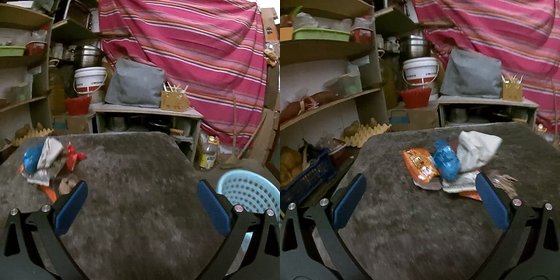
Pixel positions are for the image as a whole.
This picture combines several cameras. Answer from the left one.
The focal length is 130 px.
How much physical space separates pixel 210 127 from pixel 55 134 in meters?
1.459

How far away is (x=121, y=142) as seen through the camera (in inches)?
20.45

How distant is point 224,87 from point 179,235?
4.524 feet

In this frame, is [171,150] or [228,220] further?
[171,150]

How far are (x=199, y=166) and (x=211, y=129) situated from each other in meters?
0.420

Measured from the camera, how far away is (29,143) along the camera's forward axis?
48.0cm

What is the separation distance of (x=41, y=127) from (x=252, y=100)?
6.810ft

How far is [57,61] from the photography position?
2.775ft

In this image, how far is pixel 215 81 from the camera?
3.457 feet

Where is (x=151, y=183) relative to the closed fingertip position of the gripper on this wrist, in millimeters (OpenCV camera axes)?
(25, 68, 185)

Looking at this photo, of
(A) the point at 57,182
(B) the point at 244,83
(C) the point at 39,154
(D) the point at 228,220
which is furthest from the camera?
(B) the point at 244,83

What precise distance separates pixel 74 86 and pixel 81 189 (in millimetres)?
1236

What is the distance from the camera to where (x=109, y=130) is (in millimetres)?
1071

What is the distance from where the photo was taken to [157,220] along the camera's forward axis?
21.4cm

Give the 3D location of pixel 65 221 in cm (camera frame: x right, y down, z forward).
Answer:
(-4.9, 5.3, 6.4)

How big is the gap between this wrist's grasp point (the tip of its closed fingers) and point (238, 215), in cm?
9.5

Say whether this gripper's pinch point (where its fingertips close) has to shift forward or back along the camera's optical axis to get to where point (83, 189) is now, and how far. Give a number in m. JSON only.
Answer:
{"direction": "back", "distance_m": 0.031}

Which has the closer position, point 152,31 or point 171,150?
point 171,150

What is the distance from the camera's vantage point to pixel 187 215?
217 mm

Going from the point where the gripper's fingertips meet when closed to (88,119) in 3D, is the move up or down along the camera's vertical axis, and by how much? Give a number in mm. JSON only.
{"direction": "up", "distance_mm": 172}

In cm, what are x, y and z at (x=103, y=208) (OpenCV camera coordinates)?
(-7.5, 13.9, 23.6)

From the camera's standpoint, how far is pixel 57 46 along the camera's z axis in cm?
84.0

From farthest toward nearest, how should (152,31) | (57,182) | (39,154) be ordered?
(152,31)
(39,154)
(57,182)

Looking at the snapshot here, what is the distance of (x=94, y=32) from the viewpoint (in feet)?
3.069

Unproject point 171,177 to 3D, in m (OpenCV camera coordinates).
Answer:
(0.082, 0.098, 0.328)

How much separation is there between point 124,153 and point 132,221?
0.262 meters

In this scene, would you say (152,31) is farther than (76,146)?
Yes
